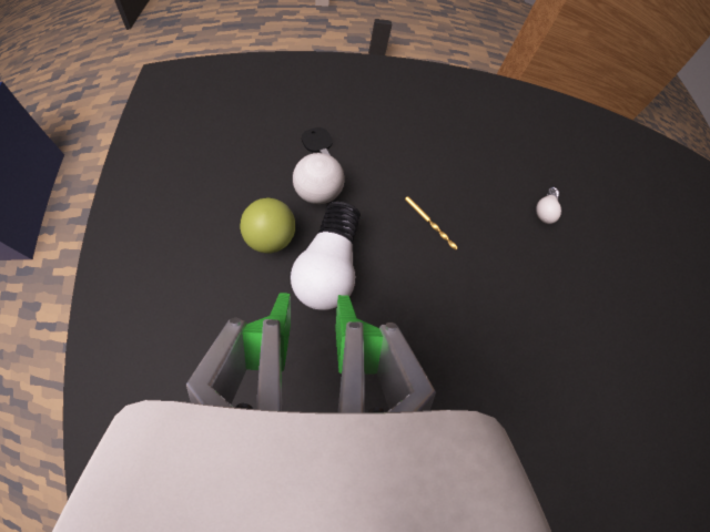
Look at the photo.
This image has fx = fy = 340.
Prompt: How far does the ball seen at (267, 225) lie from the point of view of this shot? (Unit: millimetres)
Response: 219

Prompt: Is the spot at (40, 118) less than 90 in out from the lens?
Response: yes

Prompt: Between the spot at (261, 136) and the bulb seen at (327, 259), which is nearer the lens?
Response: bulb seen at (327, 259)

